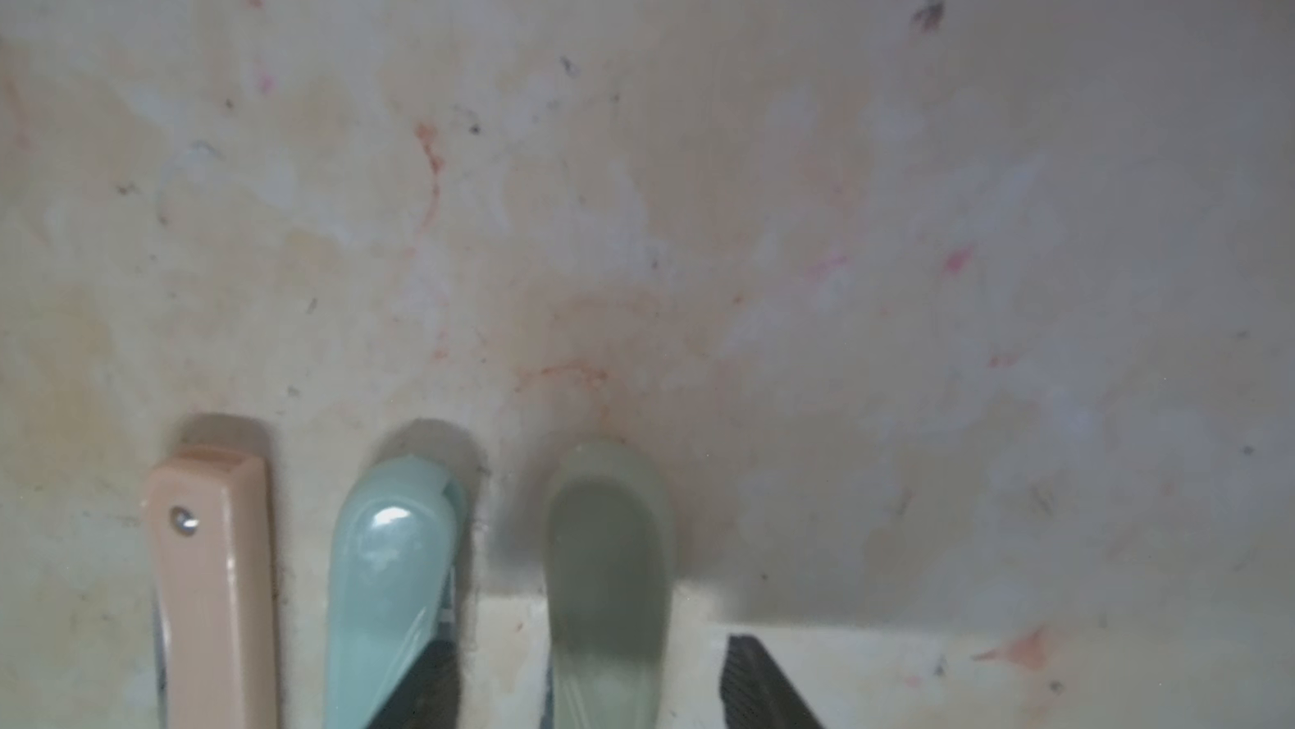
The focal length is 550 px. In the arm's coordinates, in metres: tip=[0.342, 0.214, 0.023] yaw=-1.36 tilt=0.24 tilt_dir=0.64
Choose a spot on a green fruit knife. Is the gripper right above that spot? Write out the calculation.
Green fruit knife: pixel (607, 581)
Going straight down, the gripper lands at: (601, 641)
Gap right in the image ≈ 0.001 m
Gap up in the image ≈ 0.010 m
Image right, in the arm's axes = (cos(yaw), sin(yaw)) = (cos(-1.36), sin(-1.36)) = (0.209, -0.978)
Image up, in the arm's axes = (-sin(yaw), cos(yaw)) = (0.978, 0.209)
Move = gap right · image right + gap up · image up = 0.001 · (0.209, -0.978) + 0.010 · (0.978, 0.209) = (0.010, 0.001) m
Goal = tip + move = (0.342, 0.214) + (0.010, 0.001) = (0.352, 0.215) m
Length of the move = √(0.010² + 0.001²) = 0.010 m
Lined up (within 0.02 m)? 0.010 < 0.02, so yes
